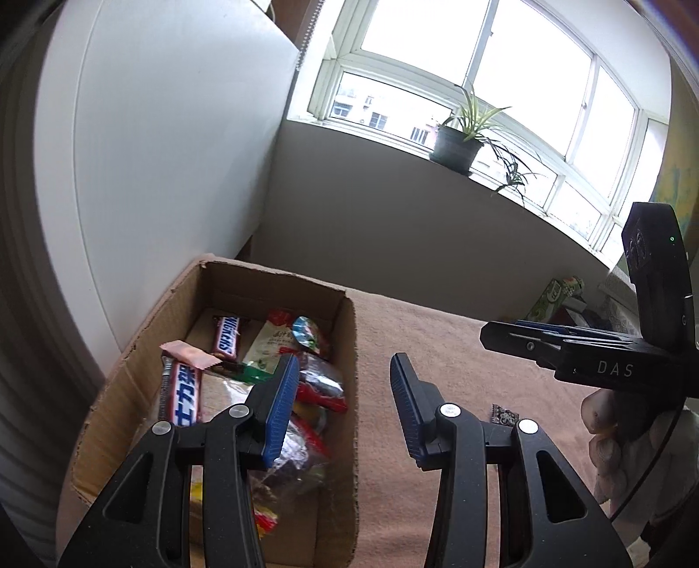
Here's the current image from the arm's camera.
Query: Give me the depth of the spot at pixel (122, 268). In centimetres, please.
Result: 19.1
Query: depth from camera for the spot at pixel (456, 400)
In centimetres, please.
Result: 27.5
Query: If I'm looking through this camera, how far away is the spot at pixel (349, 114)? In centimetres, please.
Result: 121.5
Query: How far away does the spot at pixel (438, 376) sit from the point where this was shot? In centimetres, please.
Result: 30.0
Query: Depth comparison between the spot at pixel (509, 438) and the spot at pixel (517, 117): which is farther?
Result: spot at pixel (517, 117)
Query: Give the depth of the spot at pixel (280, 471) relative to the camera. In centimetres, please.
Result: 12.7
